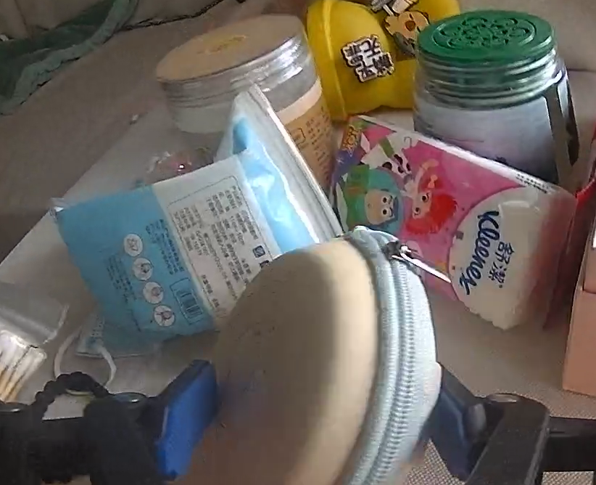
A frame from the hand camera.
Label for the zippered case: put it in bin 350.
[request] What's the range from the camera to the green-lidded jar at [489, 82]?
[reply] ~0.206 meters
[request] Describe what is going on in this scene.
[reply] A gripper is holding a rounded beige case with a pale blue zipper. Behind it, a cluttered light-coloured surface holds packets, clear jars and a yellow item with cartoon art.
[request] how far away is the point at [180, 107] from the camera in this shot
[reply] ~0.231 meters
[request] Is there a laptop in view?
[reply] No, there isn't one.
[request] How far from the camera would you say the Kleenex pack at [459, 233] is?
[reply] ~0.198 meters
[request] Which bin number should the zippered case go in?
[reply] The zippered case should go in bin 350.
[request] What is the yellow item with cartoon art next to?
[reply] The yellow item is next to the jar with the green lid.
